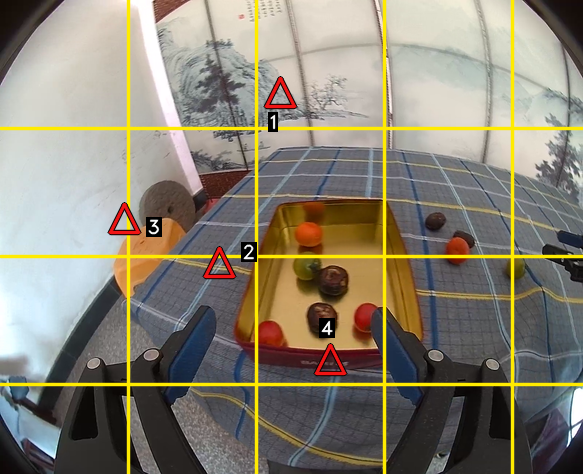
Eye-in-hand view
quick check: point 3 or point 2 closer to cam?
point 2
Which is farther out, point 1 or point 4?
point 1
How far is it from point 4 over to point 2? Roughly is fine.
24 cm
